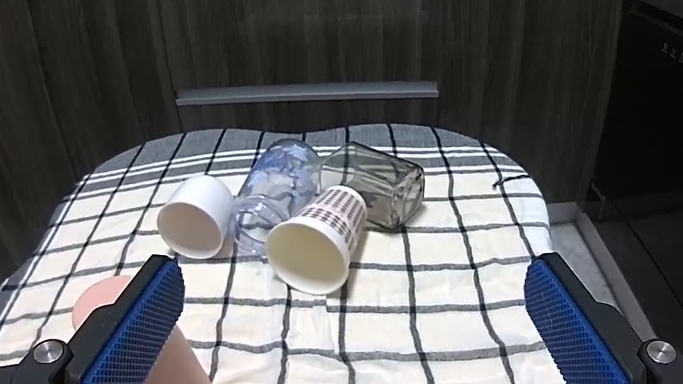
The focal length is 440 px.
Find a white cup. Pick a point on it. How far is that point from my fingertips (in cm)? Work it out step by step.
Where the fingertips would meet: pixel (357, 258), depth ~ 12.9 cm
White cup: pixel (309, 249), depth ~ 35.6 cm
Forward = object depth - fingertip depth = 35.6 - 12.9 = 22.7 cm
Right of the fingertips ~ -3.8 cm
Down from the fingertips ~ 5.7 cm
Total distance = sqrt(forward**2 + right**2 + down**2) = sqrt(22.7**2 + (-3.8)**2 + 5.7**2) = 23.7 cm
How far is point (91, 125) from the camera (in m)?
1.001
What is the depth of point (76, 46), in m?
0.900
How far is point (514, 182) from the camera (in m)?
0.503
